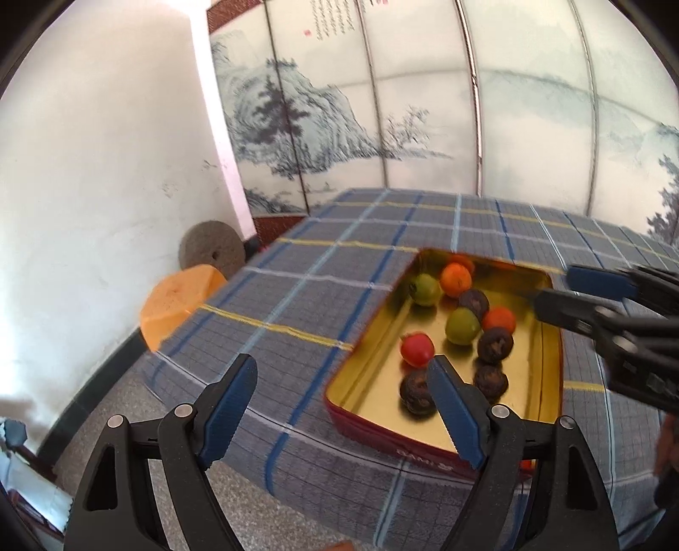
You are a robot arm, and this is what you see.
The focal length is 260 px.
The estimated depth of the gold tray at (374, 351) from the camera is 253 mm.
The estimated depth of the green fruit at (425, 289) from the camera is 283 mm.
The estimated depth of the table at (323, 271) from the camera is 403 mm.
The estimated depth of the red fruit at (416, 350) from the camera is 223 mm.
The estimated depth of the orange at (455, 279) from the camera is 286 mm.
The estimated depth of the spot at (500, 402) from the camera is 184 mm.
